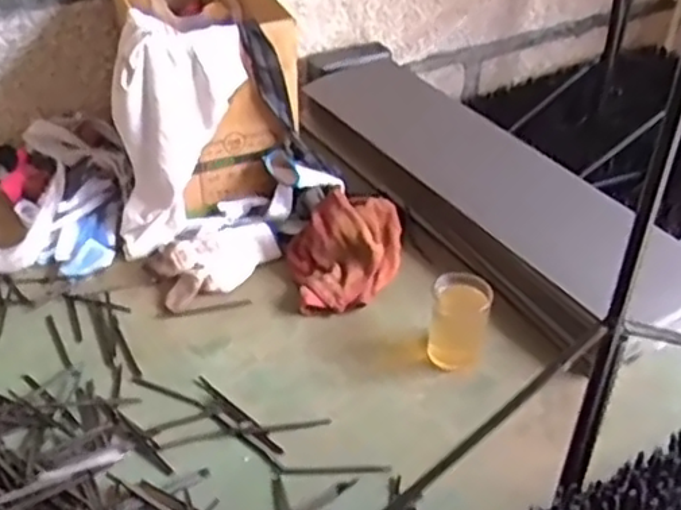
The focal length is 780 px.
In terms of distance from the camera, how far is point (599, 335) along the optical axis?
469 mm

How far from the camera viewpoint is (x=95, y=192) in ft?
3.27

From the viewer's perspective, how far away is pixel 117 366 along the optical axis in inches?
30.97

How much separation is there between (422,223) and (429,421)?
317 mm

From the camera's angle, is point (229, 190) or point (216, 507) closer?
point (216, 507)

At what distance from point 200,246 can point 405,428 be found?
1.086 feet

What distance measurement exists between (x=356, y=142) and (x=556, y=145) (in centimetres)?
66.0

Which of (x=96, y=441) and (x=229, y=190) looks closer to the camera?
(x=96, y=441)

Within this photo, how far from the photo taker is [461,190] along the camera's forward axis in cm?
98.7

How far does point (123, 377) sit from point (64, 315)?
130 mm

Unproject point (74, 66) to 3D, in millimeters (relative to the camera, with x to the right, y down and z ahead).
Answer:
(-382, -267, 1123)

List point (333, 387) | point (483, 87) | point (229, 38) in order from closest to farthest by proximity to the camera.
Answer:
1. point (333, 387)
2. point (229, 38)
3. point (483, 87)

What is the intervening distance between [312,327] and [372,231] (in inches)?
5.20

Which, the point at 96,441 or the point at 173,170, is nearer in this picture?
the point at 96,441

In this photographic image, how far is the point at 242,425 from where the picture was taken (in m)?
0.72

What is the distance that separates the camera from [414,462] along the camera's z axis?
680 millimetres

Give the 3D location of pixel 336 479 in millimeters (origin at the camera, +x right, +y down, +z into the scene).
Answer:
(-4, 199, 675)

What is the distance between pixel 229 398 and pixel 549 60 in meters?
1.11

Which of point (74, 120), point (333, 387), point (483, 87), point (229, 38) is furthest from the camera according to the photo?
point (483, 87)

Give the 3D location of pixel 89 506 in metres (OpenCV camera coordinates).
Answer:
(-0.218, 0.218, 0.647)

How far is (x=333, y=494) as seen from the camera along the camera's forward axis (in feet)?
2.18

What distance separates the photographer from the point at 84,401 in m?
0.74

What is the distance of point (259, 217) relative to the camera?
0.97 meters
